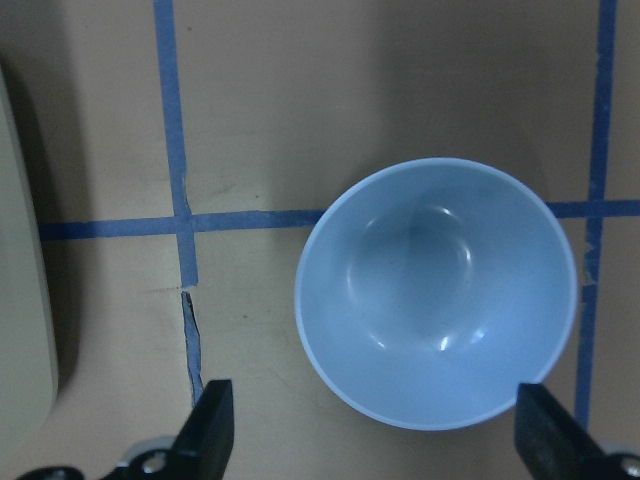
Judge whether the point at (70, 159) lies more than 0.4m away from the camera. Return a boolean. false
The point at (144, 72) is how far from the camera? 0.256m
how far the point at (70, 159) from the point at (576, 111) 0.289m
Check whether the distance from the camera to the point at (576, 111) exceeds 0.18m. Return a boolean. true
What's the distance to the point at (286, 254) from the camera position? 0.277m
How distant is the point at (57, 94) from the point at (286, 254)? 0.156m
